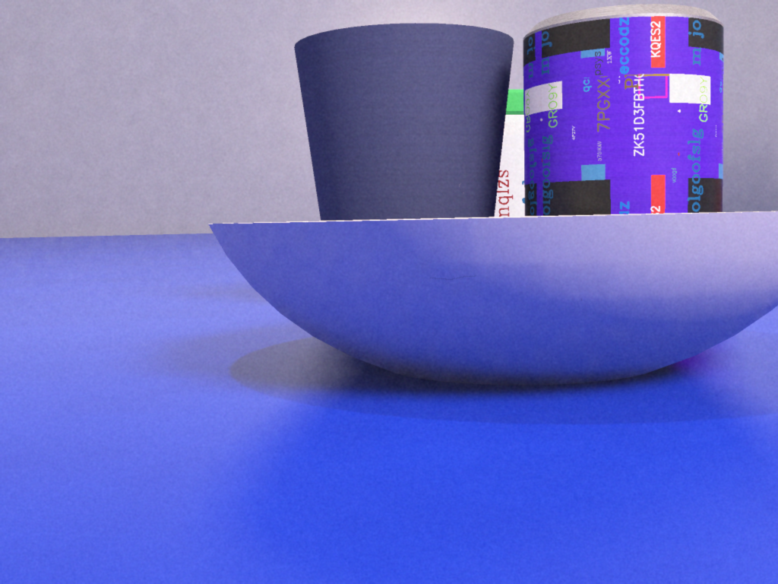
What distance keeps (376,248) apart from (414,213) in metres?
0.18

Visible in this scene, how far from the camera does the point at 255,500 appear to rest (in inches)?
4.95

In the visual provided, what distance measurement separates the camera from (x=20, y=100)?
10.604ft

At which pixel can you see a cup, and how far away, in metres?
[405,119], 0.347 metres

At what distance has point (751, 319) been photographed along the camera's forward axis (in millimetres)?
201

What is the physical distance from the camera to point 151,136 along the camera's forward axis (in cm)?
327.0

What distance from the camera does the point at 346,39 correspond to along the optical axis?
347 mm

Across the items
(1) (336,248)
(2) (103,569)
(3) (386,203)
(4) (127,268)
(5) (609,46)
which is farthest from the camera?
(4) (127,268)

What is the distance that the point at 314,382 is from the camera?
21.6 cm

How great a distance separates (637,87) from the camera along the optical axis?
0.32 meters

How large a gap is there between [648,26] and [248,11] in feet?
10.28

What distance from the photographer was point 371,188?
35.5cm

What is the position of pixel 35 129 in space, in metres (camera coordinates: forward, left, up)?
(3.243, 1.248, 0.573)

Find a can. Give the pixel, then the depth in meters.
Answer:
(624, 112), 0.318 meters

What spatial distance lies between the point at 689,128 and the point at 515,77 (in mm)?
3118

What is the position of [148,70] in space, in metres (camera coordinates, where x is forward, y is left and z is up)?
(3.251, 0.851, 0.784)

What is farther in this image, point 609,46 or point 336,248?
point 609,46

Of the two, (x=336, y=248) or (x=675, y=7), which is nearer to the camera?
(x=336, y=248)
